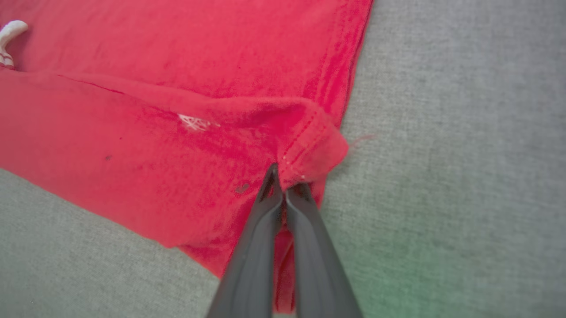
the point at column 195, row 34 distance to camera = 0.14 meters
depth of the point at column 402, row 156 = 0.09 meters
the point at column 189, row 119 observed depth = 0.12 meters
